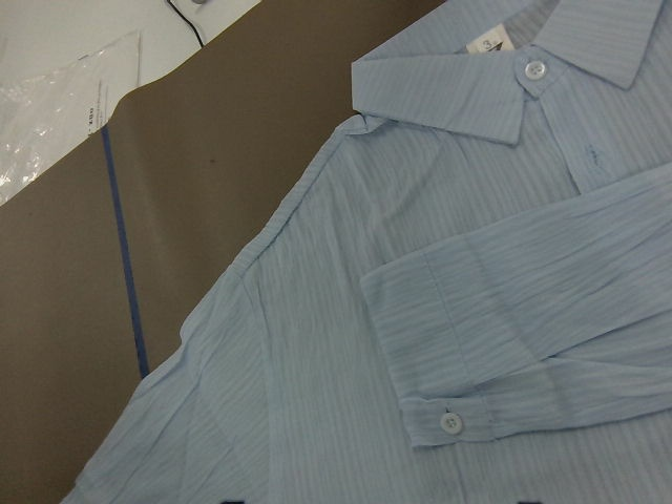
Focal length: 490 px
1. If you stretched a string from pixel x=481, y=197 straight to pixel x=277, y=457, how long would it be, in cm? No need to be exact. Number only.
22
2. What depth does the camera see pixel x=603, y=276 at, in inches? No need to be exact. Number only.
10
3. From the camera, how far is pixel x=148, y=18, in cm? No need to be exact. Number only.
67
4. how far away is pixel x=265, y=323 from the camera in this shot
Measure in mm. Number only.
364
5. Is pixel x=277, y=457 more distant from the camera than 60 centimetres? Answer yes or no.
no
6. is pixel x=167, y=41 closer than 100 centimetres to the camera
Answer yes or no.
yes
